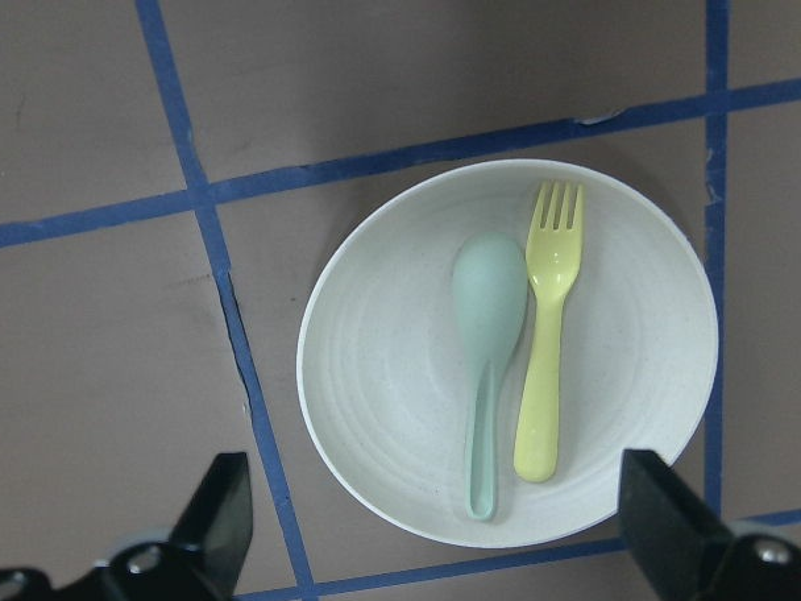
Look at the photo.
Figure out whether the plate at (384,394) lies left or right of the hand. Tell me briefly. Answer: The plate at (384,394)? left.
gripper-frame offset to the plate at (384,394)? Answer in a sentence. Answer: It's 1.8 cm left, 3.5 cm down and 15.3 cm forward.
